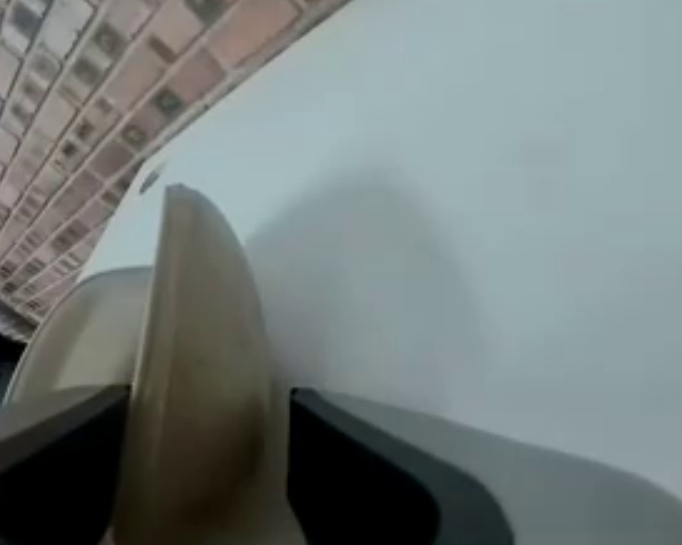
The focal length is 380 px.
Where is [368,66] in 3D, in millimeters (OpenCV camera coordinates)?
(26, -143, 250)

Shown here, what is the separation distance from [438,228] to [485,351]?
5.1 centimetres

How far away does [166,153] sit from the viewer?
467 mm

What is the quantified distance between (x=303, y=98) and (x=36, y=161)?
0.620 metres

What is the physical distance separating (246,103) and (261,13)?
107 millimetres

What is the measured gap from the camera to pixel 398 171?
17.9 centimetres

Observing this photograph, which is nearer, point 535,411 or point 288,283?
point 535,411

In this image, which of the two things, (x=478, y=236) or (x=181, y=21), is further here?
(x=181, y=21)

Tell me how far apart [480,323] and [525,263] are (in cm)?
2.4

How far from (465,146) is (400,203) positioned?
0.037 meters

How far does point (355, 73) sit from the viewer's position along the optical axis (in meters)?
0.254

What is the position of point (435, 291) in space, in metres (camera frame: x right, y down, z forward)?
(0.033, 0.007, 0.140)

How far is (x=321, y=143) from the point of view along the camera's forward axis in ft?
0.764

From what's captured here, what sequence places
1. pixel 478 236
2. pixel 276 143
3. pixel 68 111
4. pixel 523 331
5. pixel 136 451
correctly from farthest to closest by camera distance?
pixel 68 111
pixel 276 143
pixel 478 236
pixel 523 331
pixel 136 451

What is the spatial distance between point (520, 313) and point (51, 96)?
2.135ft

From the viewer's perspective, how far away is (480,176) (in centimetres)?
15.1

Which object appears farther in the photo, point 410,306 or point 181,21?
point 181,21

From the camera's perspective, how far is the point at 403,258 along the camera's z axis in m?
0.154

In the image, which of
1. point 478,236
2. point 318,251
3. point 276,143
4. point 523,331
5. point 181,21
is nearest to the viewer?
point 523,331

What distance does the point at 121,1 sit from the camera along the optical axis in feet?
1.053

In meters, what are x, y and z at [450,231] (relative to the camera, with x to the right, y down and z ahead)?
(0.042, -0.015, 0.147)

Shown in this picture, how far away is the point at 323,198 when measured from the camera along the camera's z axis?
7.98 inches

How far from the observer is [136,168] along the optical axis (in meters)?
0.557
